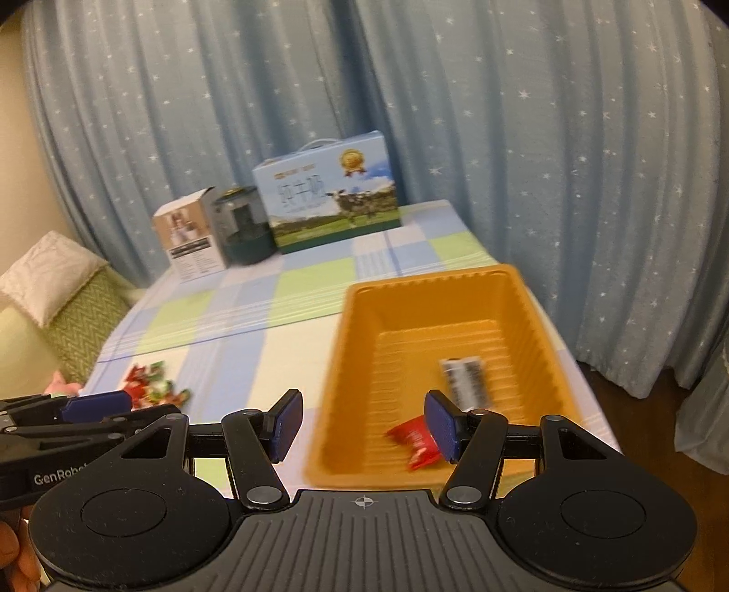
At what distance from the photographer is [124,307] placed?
48.65 inches

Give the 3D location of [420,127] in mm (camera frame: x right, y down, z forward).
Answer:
(145, -469, 760)

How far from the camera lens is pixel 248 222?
70.2cm

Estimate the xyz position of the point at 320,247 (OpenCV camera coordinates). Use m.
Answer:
(-0.090, -0.144, 0.726)

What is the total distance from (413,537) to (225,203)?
0.748m

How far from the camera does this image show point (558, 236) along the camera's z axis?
0.808m

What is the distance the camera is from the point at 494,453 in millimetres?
72

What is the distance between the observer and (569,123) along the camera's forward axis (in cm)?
64.5

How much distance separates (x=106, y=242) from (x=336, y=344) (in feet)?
5.170

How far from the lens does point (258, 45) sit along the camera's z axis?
2.363 feet

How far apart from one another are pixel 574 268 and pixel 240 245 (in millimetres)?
934

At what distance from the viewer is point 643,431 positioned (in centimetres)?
86.7

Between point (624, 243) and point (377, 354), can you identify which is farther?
point (624, 243)

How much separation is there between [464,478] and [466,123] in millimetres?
858

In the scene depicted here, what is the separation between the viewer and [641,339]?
0.876m

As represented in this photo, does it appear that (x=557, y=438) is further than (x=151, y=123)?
No

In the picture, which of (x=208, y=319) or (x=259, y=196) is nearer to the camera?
(x=208, y=319)

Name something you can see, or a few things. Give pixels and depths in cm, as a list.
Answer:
- dark snack packet [467, 380]: 33.1 cm
